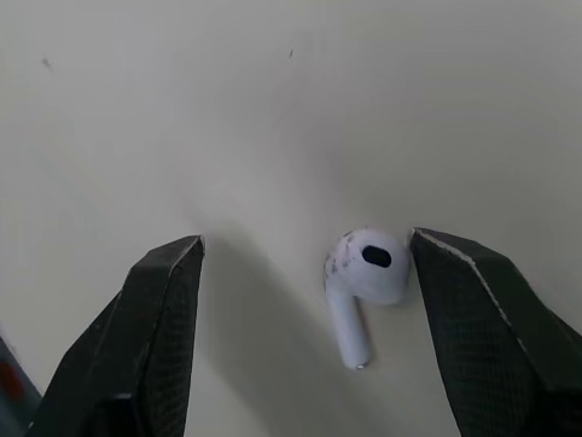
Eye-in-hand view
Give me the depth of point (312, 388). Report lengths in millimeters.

107 mm

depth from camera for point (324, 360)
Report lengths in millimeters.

106 mm

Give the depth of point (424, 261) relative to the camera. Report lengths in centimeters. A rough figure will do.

9 cm

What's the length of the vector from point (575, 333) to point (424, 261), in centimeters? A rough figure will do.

3 cm

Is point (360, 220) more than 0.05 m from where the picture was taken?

Yes

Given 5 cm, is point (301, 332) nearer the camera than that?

No

